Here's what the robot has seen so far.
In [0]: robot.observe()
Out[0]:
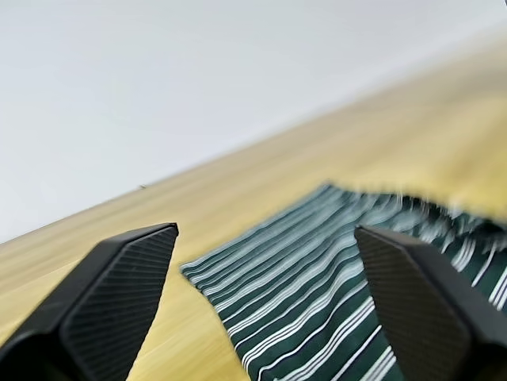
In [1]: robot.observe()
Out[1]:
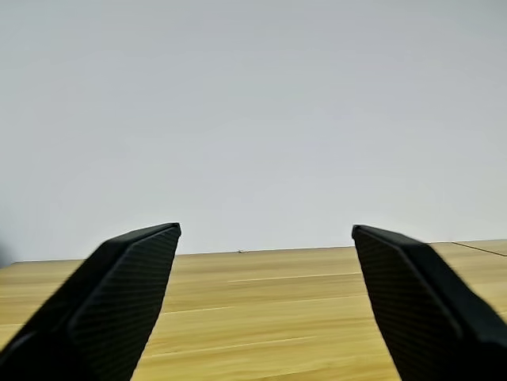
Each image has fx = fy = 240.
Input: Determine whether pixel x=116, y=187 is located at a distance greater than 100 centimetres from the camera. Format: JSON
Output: {"value": false}
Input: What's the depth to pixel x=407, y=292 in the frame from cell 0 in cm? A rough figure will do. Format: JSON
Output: {"value_cm": 6}
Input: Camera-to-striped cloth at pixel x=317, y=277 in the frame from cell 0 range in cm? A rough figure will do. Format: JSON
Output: {"value_cm": 27}
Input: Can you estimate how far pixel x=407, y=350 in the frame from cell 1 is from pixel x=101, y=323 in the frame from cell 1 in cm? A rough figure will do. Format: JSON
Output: {"value_cm": 8}
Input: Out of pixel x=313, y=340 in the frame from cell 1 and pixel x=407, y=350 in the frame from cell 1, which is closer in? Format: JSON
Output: {"value": "pixel x=407, y=350 in the frame from cell 1"}
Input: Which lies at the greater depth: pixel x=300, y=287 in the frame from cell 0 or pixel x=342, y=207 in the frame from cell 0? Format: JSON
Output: {"value": "pixel x=342, y=207 in the frame from cell 0"}
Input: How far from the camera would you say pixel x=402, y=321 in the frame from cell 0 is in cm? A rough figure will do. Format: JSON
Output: {"value_cm": 7}
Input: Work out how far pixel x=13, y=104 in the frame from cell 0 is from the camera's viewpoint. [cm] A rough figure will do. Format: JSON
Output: {"value_cm": 59}
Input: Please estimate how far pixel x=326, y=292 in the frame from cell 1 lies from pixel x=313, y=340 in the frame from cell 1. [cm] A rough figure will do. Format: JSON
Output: {"value_cm": 18}
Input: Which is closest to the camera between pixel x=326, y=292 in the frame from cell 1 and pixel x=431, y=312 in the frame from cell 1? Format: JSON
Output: {"value": "pixel x=431, y=312 in the frame from cell 1"}
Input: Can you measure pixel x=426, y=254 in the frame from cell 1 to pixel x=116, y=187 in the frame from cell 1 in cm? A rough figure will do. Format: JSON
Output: {"value_cm": 84}
